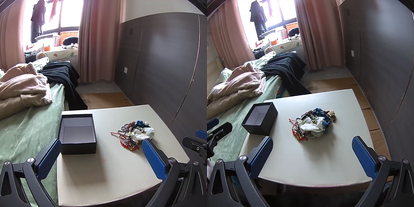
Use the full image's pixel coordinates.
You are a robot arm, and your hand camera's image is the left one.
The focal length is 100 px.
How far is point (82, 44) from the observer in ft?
4.283

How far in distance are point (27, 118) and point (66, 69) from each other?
0.777 m

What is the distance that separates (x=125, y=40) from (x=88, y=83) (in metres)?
0.979

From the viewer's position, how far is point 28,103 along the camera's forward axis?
0.370m

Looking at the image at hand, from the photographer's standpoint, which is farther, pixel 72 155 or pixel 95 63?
pixel 95 63

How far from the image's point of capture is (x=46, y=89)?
18.57 inches

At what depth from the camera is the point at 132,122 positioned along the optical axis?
14.93 inches

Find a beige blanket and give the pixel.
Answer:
[13,91]

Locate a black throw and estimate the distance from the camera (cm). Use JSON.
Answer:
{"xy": [67, 79], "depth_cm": 72.8}

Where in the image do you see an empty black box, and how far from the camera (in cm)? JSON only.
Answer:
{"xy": [77, 134], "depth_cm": 30.6}

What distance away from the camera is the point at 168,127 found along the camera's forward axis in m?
0.692

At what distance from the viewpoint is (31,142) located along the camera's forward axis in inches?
9.76

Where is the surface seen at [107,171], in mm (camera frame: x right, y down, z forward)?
(11, 178, 212)

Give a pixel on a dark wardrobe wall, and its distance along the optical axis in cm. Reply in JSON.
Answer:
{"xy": [171, 63], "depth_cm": 60.7}

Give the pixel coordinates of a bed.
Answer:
[13, 135]

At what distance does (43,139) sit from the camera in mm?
272

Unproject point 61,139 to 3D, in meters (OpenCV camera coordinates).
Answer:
(-0.123, 0.104, 0.253)

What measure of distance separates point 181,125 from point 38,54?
2141 millimetres

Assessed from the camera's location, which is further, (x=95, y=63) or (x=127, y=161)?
(x=95, y=63)

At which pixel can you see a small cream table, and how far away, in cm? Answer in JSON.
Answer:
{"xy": [112, 167], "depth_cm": 22.3}

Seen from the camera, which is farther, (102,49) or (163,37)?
(102,49)

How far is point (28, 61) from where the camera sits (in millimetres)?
1232

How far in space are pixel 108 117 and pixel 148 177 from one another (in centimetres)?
27.3
